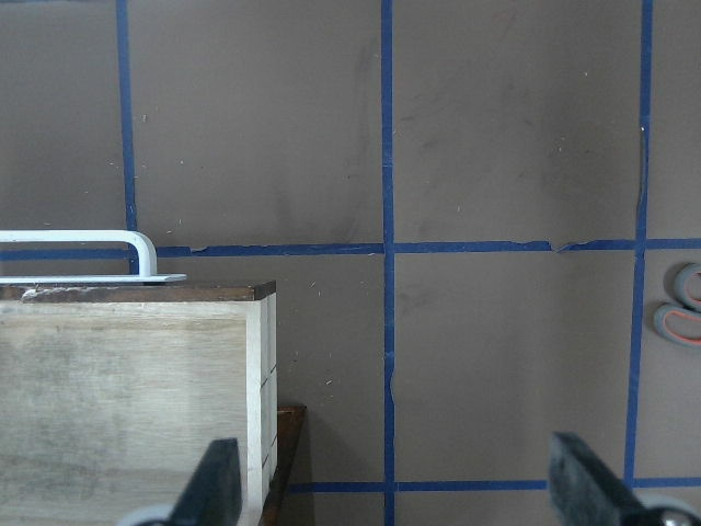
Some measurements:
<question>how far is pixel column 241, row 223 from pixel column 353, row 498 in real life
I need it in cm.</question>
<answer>29.5 centimeters</answer>
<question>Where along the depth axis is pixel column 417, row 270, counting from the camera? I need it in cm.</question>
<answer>48.7 centimeters</answer>
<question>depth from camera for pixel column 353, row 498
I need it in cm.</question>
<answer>51.1 centimeters</answer>
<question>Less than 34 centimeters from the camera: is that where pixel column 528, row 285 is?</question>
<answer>no</answer>
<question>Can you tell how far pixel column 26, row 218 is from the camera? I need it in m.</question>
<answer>0.486 meters</answer>
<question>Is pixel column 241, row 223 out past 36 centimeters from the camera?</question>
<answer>yes</answer>
